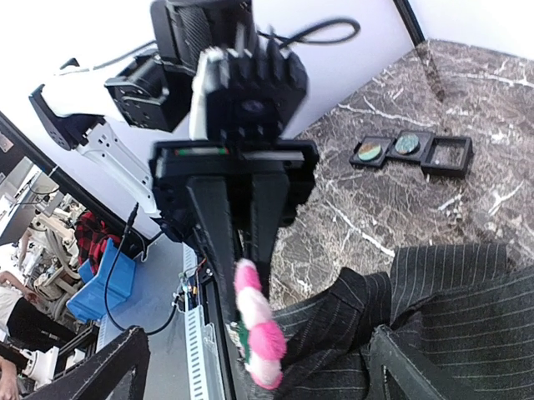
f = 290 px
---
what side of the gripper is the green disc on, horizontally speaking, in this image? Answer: right
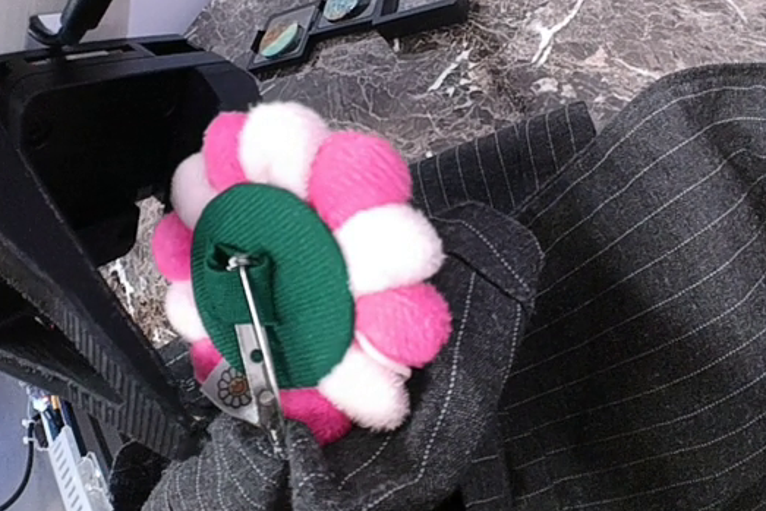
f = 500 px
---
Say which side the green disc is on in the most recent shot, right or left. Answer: left
